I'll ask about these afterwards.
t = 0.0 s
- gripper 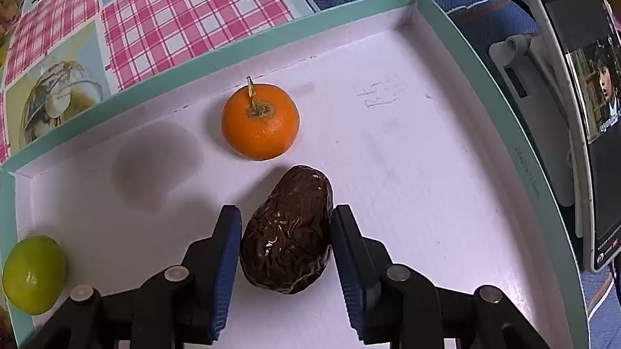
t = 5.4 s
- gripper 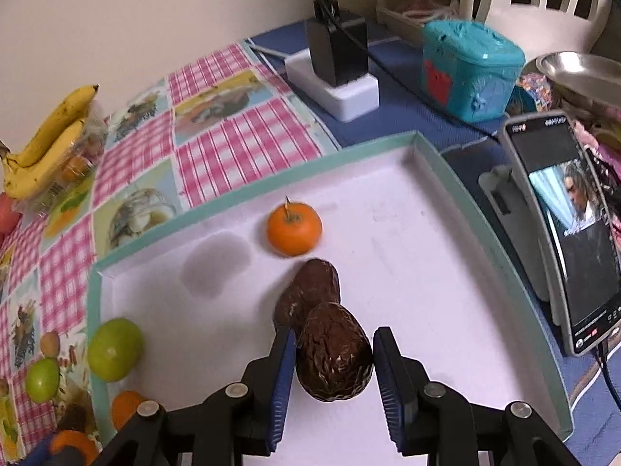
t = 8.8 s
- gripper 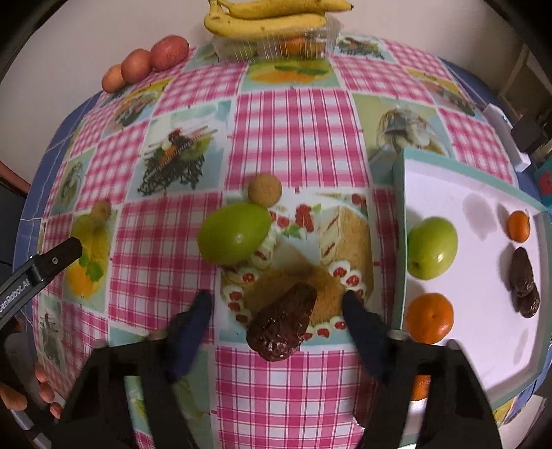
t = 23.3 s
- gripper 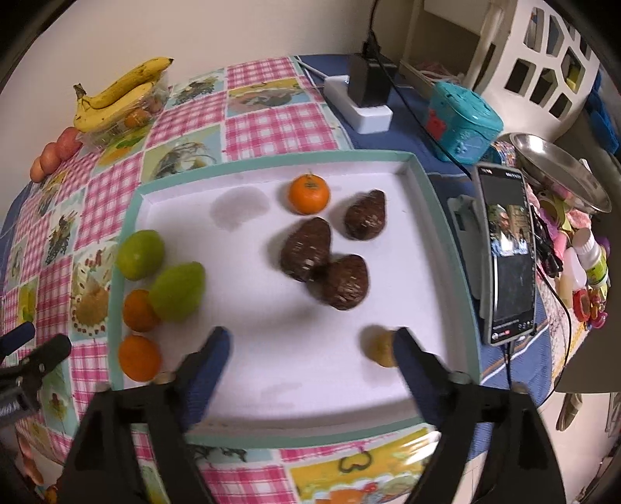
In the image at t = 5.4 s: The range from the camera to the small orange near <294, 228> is 17 cm.
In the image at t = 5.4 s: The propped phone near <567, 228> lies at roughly 14 cm from the camera.
